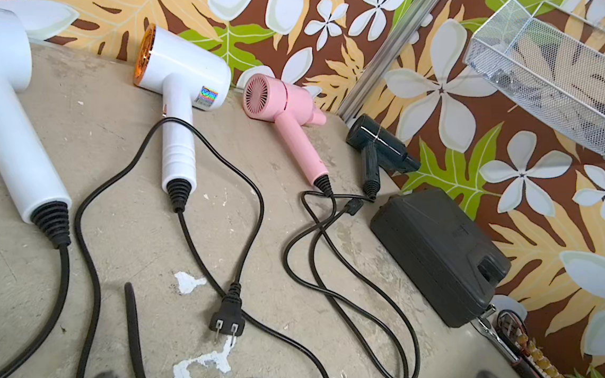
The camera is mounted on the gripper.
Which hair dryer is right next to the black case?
The small dark one.
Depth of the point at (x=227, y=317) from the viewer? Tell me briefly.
The point at (x=227, y=317) lies at roughly 291mm from the camera.
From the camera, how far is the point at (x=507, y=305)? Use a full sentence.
The range from the camera to the point at (x=507, y=305) is 697mm.
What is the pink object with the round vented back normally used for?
It is a hair dryer, used for drying hair with blown air.
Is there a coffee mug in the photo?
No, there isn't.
